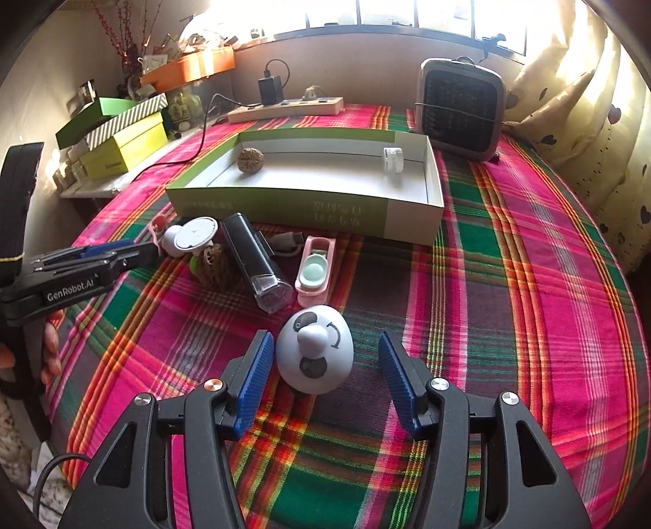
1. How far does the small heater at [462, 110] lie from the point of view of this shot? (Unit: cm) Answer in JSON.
{"estimate_cm": 22.2}
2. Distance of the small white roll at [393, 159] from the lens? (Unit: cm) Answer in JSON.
{"estimate_cm": 22.0}
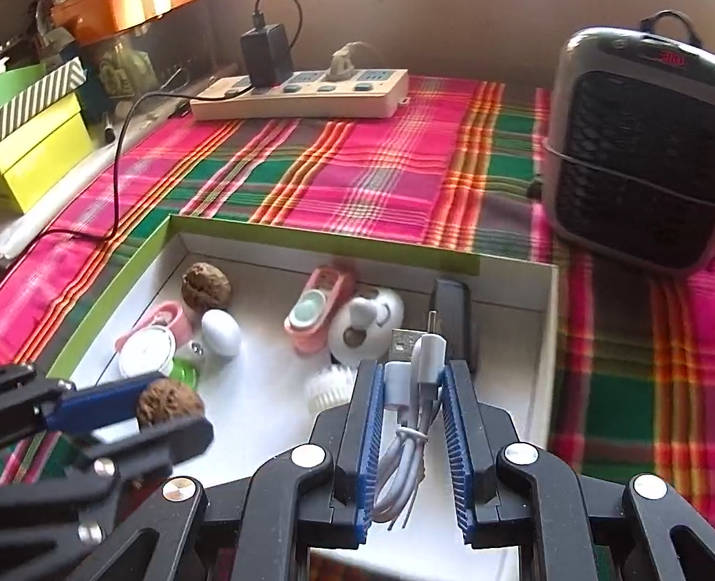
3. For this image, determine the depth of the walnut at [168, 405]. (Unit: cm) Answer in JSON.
{"estimate_cm": 14.9}
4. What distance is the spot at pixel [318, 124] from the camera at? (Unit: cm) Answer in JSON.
{"estimate_cm": 38.9}
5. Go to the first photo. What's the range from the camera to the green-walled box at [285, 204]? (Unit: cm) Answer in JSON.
{"estimate_cm": 17.6}
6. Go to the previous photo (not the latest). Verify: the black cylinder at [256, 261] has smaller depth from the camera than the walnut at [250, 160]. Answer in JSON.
{"estimate": true}
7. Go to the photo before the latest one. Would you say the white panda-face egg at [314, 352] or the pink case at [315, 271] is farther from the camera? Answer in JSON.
{"estimate": "pink case"}
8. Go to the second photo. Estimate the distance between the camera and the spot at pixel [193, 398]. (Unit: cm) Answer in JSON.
{"estimate_cm": 15.5}
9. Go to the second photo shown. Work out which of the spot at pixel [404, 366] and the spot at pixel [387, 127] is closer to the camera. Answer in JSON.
{"estimate": "spot at pixel [404, 366]"}
